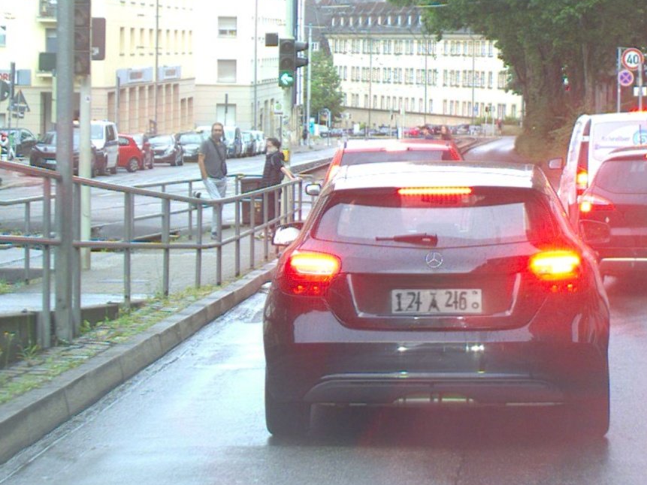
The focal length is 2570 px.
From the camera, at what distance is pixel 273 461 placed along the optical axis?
1283 centimetres

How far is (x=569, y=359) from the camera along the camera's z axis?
12.5 metres

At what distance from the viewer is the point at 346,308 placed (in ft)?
41.7

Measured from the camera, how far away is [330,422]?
12.7 m

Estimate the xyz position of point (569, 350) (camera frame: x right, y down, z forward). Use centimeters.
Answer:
(119, 52, 1253)

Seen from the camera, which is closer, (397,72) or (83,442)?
(397,72)

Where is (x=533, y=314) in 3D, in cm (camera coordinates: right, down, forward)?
(102, 35, 1253)

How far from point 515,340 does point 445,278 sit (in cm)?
45

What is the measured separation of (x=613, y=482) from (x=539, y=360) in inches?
28.4

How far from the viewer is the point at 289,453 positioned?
12.8m

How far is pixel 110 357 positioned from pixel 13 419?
3.72 metres

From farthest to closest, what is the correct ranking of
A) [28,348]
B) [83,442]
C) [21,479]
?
[28,348], [83,442], [21,479]

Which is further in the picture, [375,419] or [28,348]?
[28,348]

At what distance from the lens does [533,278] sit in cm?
1251

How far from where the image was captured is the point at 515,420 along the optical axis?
12.6 m

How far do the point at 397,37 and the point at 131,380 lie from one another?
4047mm

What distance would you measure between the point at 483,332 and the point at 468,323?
9 centimetres

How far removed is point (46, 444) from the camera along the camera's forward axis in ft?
42.8

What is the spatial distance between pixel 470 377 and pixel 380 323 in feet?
1.71

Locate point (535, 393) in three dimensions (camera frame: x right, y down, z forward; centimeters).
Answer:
(103, 73, 1254)

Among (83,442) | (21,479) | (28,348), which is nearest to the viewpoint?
(21,479)

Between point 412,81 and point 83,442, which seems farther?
point 83,442

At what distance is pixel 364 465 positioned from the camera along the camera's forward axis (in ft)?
41.5
